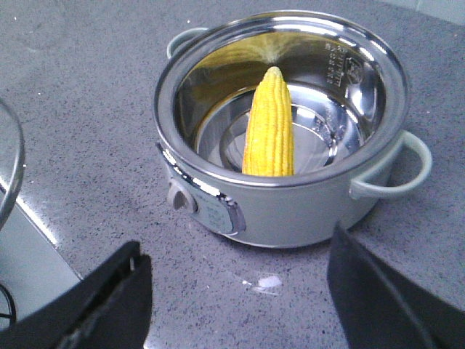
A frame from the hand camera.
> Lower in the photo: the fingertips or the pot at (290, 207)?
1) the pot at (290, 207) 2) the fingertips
2
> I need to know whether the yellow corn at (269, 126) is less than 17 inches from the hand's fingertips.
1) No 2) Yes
2
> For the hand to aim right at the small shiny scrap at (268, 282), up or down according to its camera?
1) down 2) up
1
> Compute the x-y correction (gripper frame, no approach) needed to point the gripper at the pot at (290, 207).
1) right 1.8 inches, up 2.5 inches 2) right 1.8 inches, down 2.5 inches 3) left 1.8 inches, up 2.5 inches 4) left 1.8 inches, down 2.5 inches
2
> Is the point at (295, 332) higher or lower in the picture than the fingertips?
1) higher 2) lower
2
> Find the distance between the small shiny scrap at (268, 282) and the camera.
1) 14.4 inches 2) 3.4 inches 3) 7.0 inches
1
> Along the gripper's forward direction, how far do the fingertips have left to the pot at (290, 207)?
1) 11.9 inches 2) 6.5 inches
2
